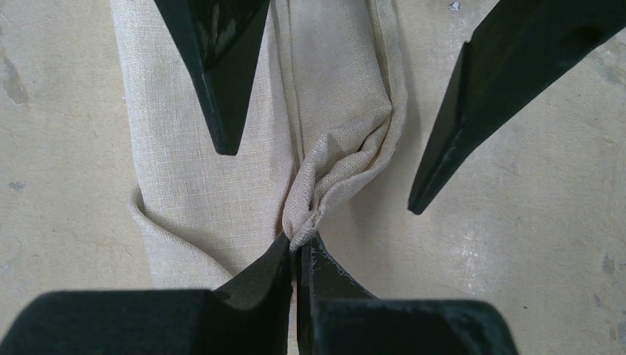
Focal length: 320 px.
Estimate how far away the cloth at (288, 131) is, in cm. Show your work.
Actual span ≈ 15.3 cm
Opposite edges: (132, 146), (404, 121)
Span in the image = √((404 - 132)² + (146 - 121)²) = 273 px
Depth = focal length · actual span / span in the image = 320 · 15.3 / 273 = 17.9 cm
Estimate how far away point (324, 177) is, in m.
0.149
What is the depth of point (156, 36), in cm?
17.9
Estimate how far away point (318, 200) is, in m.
0.141
